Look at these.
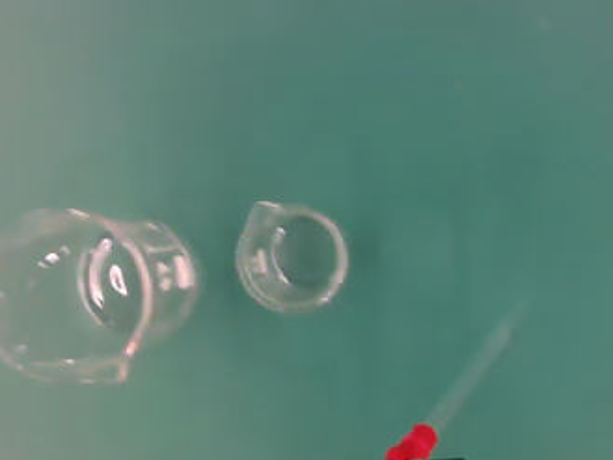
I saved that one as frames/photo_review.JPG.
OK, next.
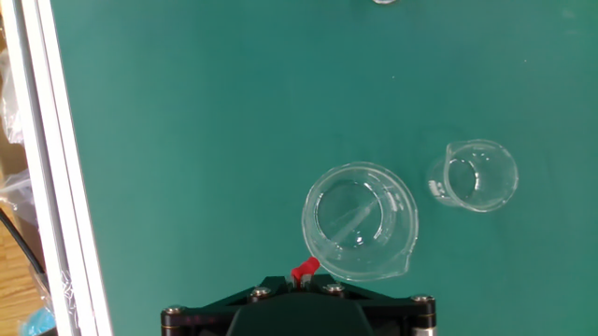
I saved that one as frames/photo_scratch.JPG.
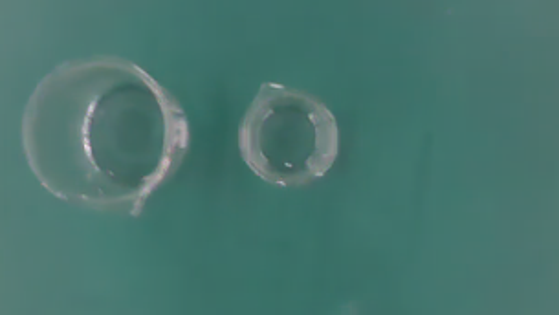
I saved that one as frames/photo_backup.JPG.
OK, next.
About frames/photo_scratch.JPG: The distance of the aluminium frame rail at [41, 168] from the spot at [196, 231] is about 17.6 centimetres.
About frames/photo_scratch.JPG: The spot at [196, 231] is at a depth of 43.1 centimetres.
